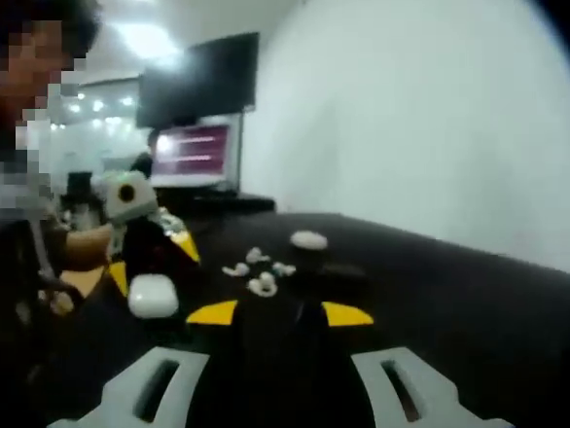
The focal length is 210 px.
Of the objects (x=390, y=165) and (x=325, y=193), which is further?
(x=325, y=193)

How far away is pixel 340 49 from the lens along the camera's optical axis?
71.7cm

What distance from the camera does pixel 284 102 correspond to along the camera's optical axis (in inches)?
50.51

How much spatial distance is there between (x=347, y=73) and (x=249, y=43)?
43.4 cm

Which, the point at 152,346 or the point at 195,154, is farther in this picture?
the point at 195,154

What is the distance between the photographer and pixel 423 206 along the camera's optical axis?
0.493 metres

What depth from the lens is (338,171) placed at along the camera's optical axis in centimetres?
85.2

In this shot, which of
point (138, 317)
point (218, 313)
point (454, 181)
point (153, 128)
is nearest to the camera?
point (218, 313)

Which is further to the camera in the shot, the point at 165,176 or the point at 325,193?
the point at 325,193

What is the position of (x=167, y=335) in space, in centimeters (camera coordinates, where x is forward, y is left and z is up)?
(11.5, 8.6, -9.1)

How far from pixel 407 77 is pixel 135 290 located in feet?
2.610

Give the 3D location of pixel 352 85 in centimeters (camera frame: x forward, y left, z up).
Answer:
(70.4, -28.6, 53.5)

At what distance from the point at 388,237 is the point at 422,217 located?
0.528ft

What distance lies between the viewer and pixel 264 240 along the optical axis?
0.399 metres

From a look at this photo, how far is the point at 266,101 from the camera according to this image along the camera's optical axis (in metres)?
1.586

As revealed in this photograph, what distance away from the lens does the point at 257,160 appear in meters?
1.841

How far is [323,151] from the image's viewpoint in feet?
3.091

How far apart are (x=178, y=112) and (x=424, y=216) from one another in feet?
3.176

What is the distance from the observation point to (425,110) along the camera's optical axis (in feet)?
1.439

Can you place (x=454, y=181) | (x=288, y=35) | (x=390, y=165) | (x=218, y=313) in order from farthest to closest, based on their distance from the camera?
1. (x=288, y=35)
2. (x=390, y=165)
3. (x=454, y=181)
4. (x=218, y=313)

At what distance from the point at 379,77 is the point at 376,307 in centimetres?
75.2

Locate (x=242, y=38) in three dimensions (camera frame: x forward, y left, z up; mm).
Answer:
(570, 160, 680)

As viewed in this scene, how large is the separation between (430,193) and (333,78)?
70.0 centimetres
